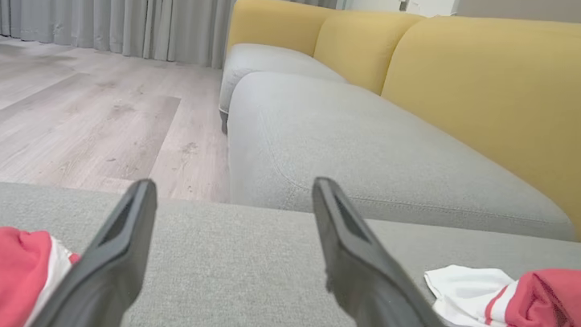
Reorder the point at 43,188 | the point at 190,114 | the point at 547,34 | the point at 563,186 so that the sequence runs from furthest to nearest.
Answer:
the point at 190,114 → the point at 547,34 → the point at 563,186 → the point at 43,188

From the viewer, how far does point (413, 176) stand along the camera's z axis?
715mm

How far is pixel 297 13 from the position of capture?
104.74 inches

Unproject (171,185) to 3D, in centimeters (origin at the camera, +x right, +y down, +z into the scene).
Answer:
(-38.3, 7.0, 123.1)

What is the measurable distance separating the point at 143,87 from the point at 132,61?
2.810 feet

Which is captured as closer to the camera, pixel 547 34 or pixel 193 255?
pixel 193 255

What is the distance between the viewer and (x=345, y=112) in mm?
1015

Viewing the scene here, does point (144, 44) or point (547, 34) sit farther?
point (144, 44)

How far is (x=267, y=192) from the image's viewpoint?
0.656 m

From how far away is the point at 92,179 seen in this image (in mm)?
1149

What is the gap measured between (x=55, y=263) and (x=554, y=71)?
1.021 metres

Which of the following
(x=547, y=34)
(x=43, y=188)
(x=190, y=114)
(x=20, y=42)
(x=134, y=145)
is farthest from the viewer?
(x=20, y=42)

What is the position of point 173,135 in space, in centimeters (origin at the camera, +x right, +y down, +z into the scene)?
(-50.8, -12.3, 166.4)

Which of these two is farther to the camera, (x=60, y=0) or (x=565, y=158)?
(x=60, y=0)

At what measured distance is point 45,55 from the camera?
2.644 meters

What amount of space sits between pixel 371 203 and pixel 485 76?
2.183 ft

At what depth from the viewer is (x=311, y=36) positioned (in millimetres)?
2716

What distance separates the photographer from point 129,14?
10.538 feet

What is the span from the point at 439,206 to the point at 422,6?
1.713m

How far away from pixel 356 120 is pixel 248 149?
262 mm

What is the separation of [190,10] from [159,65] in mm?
597

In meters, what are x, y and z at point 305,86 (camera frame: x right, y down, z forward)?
(0.046, -0.251, 1.295)

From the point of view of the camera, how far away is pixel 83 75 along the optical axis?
2322 millimetres
